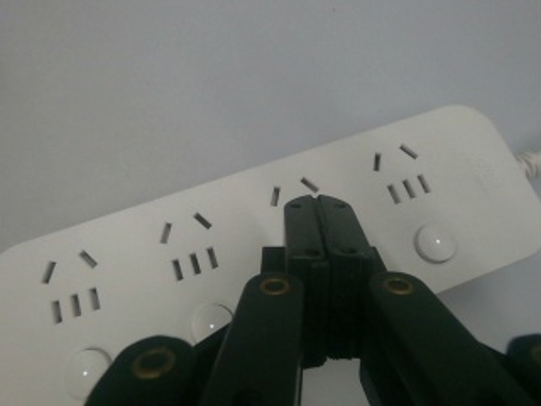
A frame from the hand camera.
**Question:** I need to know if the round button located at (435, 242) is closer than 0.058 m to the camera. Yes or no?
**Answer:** no

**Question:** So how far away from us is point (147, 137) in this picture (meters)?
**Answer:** 0.183 m

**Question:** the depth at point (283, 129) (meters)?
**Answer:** 0.184 m

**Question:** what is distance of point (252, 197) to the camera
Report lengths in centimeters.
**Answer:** 13.9 cm

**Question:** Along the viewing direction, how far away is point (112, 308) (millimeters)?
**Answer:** 126 mm

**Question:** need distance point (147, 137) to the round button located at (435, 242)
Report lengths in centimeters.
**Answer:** 13.9 cm

